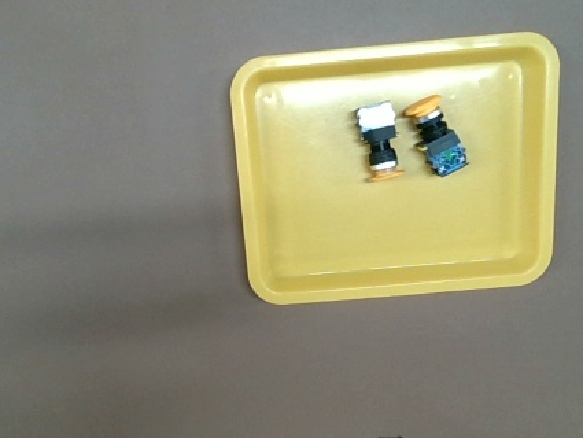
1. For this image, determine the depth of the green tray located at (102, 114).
I can't tell, because I don't see any green tray.
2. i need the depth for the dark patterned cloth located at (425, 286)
This image doesn't seem to have a dark patterned cloth in it.
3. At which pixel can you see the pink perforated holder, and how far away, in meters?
I can't tell, because I don't see any pink perforated holder.
4. Tell me the distance from the viewpoint to the yellow tray located at (294, 199).
0.597 meters, roughly.
